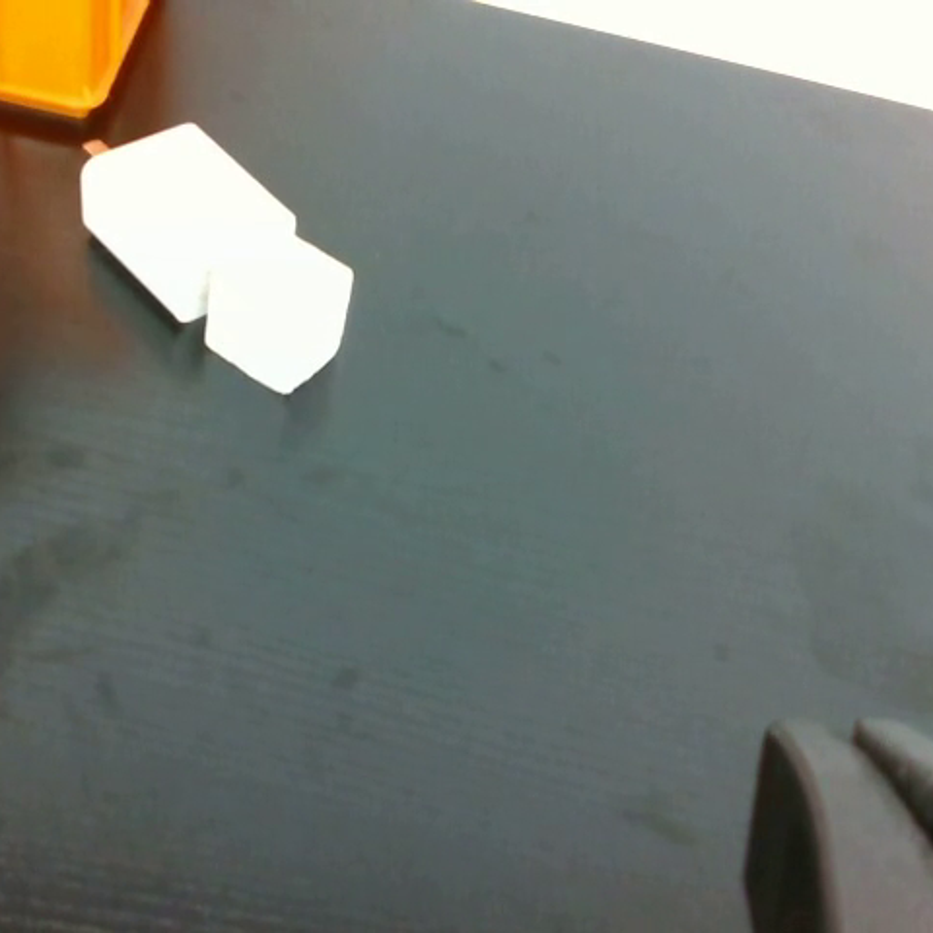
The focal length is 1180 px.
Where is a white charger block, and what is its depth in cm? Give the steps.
Position in the image: (173, 205)
Endpoints: (124, 263), (230, 158)
Apparent size = √((230 − 124)² + (263 − 158)²) = 149 px
Real size ≈ 4.7 cm
Distance = focal length × real size ÷ apparent size = 1180 × 4.7 ÷ 149 = 37.2 cm
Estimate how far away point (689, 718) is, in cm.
31.2
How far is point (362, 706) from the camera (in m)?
0.29
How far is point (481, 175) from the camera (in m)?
0.44
